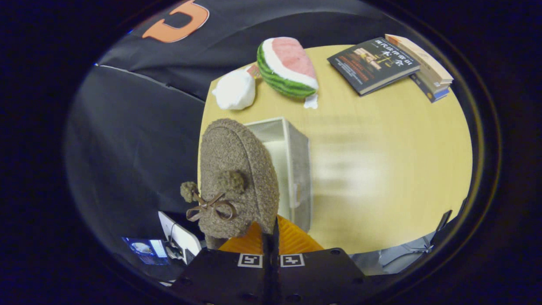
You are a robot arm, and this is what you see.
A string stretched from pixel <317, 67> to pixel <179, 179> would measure 1106 millimeters.
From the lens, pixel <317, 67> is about 372 millimeters away.
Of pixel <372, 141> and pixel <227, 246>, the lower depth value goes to pixel <227, 246>.
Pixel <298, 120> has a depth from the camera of 375 millimeters.
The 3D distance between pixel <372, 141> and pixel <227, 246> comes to 364 millimeters.
